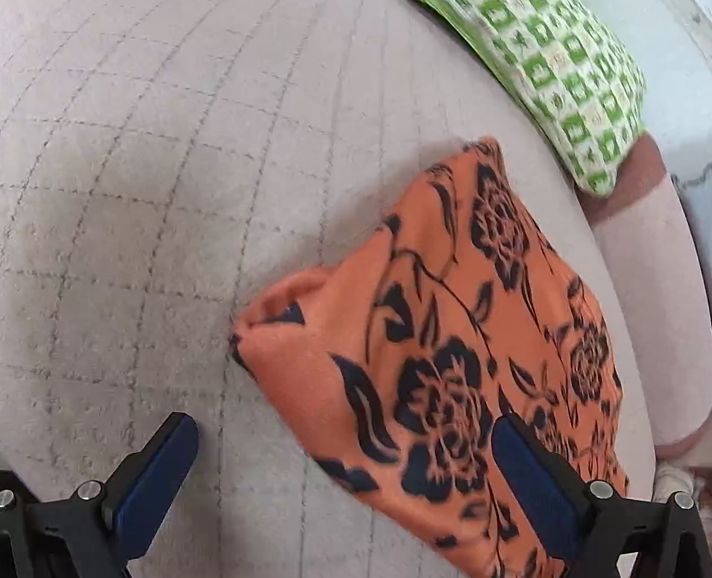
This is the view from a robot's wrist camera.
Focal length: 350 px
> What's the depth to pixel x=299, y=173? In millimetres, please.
148 millimetres.
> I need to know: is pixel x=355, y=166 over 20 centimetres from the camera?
Nope.
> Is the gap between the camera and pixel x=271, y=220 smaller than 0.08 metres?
Nope.
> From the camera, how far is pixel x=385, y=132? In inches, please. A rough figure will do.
8 inches.
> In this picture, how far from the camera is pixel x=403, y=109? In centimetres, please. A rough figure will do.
22 centimetres.
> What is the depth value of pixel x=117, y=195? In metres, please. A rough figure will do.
0.10 metres.
